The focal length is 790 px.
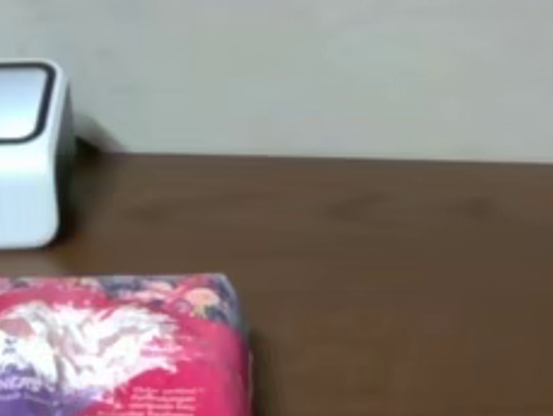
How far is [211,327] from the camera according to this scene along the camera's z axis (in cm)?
31.8

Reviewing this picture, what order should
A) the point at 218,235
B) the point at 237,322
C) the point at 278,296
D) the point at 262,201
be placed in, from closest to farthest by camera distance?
the point at 237,322
the point at 278,296
the point at 218,235
the point at 262,201

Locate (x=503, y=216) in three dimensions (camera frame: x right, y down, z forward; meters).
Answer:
(0.151, 0.006, 0.526)

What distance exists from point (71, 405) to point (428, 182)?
0.361 metres

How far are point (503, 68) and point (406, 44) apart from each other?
7.1 centimetres

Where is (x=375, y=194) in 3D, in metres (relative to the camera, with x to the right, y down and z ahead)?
(0.069, -0.008, 0.556)

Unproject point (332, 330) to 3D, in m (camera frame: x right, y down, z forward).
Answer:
(0.029, 0.065, 0.411)

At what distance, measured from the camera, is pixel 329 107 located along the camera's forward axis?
0.591 m

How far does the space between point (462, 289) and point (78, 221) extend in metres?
0.252

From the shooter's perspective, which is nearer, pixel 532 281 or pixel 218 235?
pixel 532 281

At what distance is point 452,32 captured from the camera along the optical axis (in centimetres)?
56.1

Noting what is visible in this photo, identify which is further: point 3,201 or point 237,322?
point 3,201

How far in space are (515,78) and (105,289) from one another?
360mm

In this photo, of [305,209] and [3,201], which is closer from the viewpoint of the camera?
[3,201]

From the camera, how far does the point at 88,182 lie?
575 millimetres

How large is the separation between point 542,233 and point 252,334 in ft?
0.698

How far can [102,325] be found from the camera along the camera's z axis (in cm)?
31.3

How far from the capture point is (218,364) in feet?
0.981

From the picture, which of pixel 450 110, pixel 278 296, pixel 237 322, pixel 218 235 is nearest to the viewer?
pixel 237 322

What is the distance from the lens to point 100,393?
279 mm

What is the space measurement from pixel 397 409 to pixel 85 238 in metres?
0.240

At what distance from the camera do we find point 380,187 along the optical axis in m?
0.564

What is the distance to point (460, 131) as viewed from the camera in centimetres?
59.3
